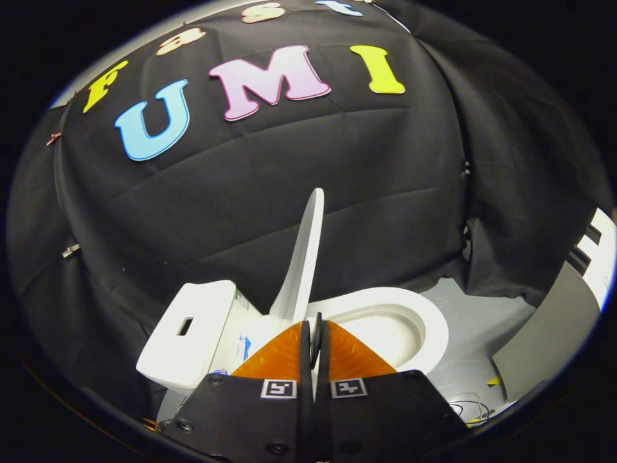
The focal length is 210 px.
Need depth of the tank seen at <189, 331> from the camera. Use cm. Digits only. 38.2
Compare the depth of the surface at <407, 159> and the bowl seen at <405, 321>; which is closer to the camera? bowl seen at <405, 321>
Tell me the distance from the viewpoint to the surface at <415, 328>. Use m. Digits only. 0.478
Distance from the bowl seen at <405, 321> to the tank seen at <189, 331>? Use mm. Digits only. 604
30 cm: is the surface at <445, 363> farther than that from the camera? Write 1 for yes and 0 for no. 1
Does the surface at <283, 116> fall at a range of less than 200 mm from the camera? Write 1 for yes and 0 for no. 0
